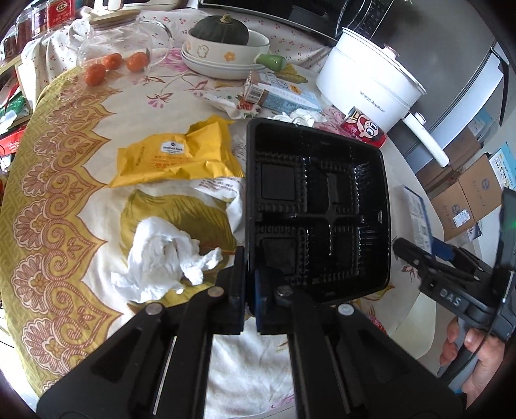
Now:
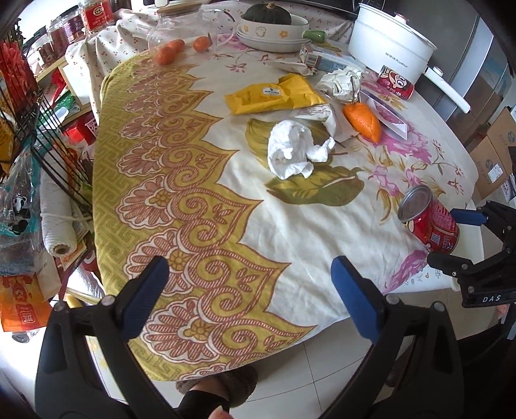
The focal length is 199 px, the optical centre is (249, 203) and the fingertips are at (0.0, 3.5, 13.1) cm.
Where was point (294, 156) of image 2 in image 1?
[156, 274]
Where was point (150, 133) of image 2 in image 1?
[40, 192]
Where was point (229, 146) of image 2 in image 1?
[99, 232]
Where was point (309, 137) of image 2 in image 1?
[184, 245]
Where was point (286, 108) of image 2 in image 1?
[180, 179]
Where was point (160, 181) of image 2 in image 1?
[39, 263]
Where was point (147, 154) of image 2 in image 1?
[34, 222]
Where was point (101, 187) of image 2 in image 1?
[2, 249]
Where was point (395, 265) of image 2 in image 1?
[289, 391]
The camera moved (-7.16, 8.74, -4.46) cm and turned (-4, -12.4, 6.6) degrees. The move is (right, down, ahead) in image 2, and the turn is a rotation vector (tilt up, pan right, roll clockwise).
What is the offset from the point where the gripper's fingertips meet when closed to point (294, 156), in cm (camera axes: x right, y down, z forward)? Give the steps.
Match in image 1: (156, 274)
Lens distortion: too large to triangulate
Depth by eye: about 17.3 cm
Right of the camera: about 4.1 cm
Down from the camera: about -4.2 cm
From the fingertips = (right, down, depth) - fingertips = (4.1, -4.2, 17.3) - (0.0, 3.5, 13.1) = (4.1, -7.7, 4.2) cm
Is that point where the fingertips would close? no
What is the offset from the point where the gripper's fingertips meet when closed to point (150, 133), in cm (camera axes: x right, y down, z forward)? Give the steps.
Match in image 1: (40, 192)
Lens distortion: too large to triangulate
Depth by eye: about 20.8 cm
Right of the camera: about -11.9 cm
Down from the camera: about -8.4 cm
From the fingertips = (right, down, depth) - fingertips = (-11.9, -8.4, 20.8) - (0.0, 3.5, 13.1) = (-11.9, -11.9, 7.7) cm
Is that point where the fingertips would close? no
